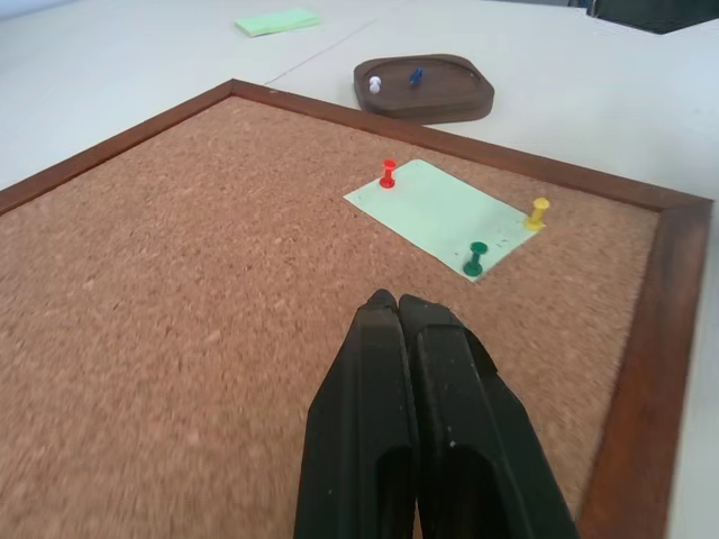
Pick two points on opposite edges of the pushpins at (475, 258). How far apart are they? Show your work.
Physical span ~ 1.4 cm
Endpoints: (469, 276), (482, 243)
Span in the image = sqrt((482 - 469)**2 + (276 - 243)**2) = 35 px
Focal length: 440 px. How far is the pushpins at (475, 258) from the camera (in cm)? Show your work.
Distance = focal length * physical span / span in the image = 440 * 1.4 / 35 = 17.6 cm
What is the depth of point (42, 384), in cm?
13.5
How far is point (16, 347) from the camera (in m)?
0.146
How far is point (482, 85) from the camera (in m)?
0.295
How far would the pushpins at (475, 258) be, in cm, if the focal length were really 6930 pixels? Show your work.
Distance = focal length * physical span / span in the image = 6930 * 1.4 / 35 = 277.2 cm
